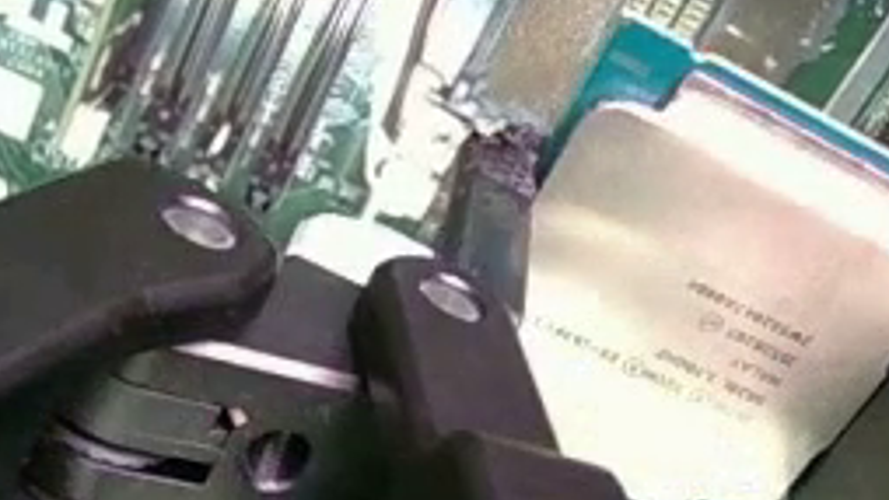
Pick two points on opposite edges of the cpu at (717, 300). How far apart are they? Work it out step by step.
True size ≈ 4.4 cm
Edges: (535, 199), (878, 389)
Apparent size = √((878 − 535)² + (389 − 199)²) = 392 px
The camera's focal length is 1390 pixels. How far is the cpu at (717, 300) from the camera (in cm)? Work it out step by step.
Depth = focal length × true size / apparent size = 1390 × 4.4 / 392 = 15.6 cm
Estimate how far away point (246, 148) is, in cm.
24.2
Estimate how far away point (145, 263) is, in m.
0.099
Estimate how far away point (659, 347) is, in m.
0.150
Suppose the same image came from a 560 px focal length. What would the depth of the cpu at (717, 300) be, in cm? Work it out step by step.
Depth = focal length × true size / apparent size = 560 × 4.4 / 392 = 6.3 cm
